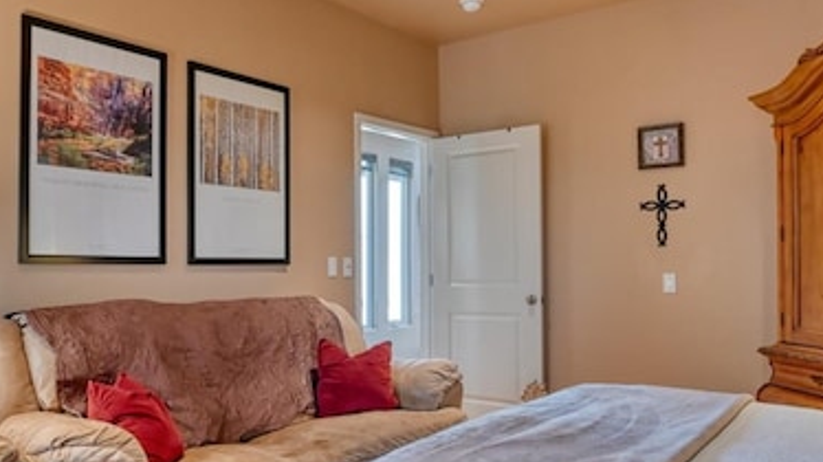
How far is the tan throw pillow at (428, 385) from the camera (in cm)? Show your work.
Edge pixels: (394, 384), (462, 384)
True size ≈ 31.9 cm
Apparent size = 462 - 394 = 68 px
Focal length ≈ 700 px
Depth = focal length * true size / apparent size = 700 * 31.9 / 68 = 328.4 cm
